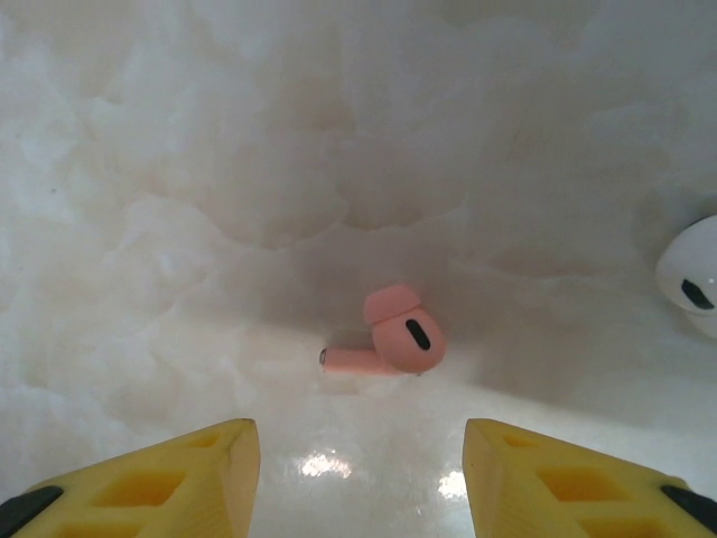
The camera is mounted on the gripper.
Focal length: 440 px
Please determine whether the white earbud at pixel (x=689, y=275) is closer to the camera than pixel (x=391, y=443). (Y/N)
Answer:
Y
Compute the depth of pixel (x=629, y=428) in camera coordinates. Answer in centimetres. Roughly is fine. Write numbers in words.
Answer:
ten centimetres
I need the actual distance from the white earbud at pixel (x=689, y=275) to the pale marble tabletop at pixel (x=225, y=168), not the on-screen one. Answer in centimetres. Roughly is fine. Write numbers in words.
Answer:
eleven centimetres
What's the distance between pixel (x=260, y=341) and pixel (x=504, y=154)? Answer in centimetres. Roughly is fine. Write numbers in words.
Answer:
eight centimetres
How far off is the pale marble tabletop at pixel (x=225, y=168) from whoever took this picture? Answer in centimetres. Roughly is fine. Write numbers in words.
Answer:
twelve centimetres
How far is pixel (x=319, y=103) to pixel (x=629, y=428)? Answer in centimetres. Roughly is fine. Write numbers in words.
Answer:
ten centimetres
Determine the distance from pixel (x=268, y=93) to pixel (x=557, y=176). Answer in centimetres. Roughly is fine. Write numbers in words.
Answer:
seven centimetres
Identify whichever of pixel (x=260, y=341) and pixel (x=557, y=176) lies farther from the camera.
Answer:
pixel (x=260, y=341)
